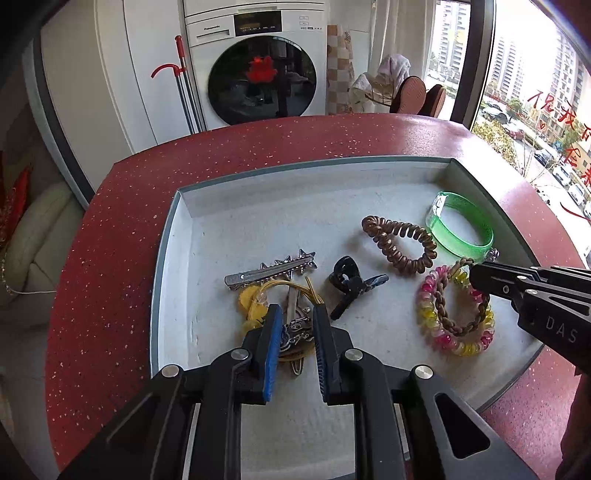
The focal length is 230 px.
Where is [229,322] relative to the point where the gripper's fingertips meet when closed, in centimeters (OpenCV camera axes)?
(-4.4, 1.0, 0.6)

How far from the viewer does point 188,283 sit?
154 millimetres

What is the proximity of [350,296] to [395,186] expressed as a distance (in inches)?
5.57

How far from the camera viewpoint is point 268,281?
0.144 meters

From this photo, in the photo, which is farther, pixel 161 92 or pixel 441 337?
pixel 161 92

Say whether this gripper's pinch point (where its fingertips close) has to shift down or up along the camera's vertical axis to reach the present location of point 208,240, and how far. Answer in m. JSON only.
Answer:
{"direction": "up", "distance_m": 0.045}

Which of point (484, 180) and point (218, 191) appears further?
point (484, 180)

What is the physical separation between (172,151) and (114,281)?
0.227m

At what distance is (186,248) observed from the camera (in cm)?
16.7

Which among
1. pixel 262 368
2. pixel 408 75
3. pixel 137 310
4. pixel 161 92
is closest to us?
pixel 262 368

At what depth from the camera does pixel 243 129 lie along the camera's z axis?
0.314 metres

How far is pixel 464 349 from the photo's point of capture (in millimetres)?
109

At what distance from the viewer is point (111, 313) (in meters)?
0.141

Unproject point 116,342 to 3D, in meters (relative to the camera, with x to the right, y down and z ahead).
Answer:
(-0.142, 0.071, 0.126)

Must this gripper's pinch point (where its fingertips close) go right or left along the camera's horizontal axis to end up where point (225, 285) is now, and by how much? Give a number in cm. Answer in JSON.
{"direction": "left", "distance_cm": 5.0}

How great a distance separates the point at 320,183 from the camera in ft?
0.645

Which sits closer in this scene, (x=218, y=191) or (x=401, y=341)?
(x=401, y=341)

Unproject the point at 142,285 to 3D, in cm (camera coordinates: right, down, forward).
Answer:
(-13.0, 2.7, 15.6)

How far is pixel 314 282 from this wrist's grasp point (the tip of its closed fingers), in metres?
0.027

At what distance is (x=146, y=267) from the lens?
6.56 inches

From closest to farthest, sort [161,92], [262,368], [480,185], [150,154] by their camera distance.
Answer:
[262,368] → [480,185] → [150,154] → [161,92]

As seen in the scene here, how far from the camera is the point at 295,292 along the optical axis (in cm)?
14.0

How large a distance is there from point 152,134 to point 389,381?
1.209 meters

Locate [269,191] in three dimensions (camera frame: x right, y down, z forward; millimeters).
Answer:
(-25, -53, 191)

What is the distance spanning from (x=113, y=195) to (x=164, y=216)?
0.143 meters

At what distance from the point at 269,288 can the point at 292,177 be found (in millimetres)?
98

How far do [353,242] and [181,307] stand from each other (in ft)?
0.437
